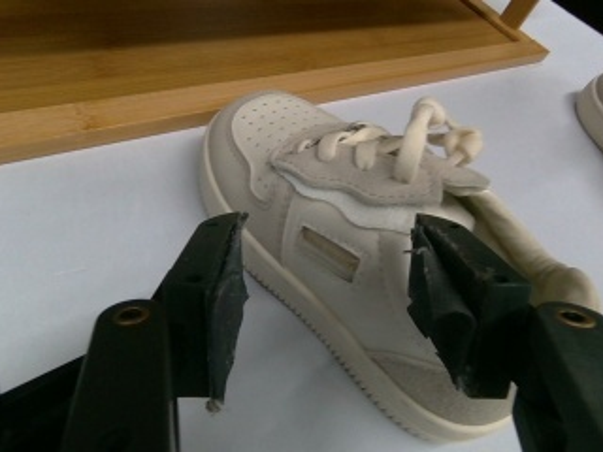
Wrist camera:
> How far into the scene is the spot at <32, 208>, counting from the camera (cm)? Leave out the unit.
15.7
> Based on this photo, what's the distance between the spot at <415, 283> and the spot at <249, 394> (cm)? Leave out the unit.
7.5
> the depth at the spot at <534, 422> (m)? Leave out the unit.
0.068
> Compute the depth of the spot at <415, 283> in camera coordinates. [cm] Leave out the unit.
9.7
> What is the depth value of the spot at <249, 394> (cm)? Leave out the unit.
13.9
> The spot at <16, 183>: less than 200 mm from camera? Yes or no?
yes
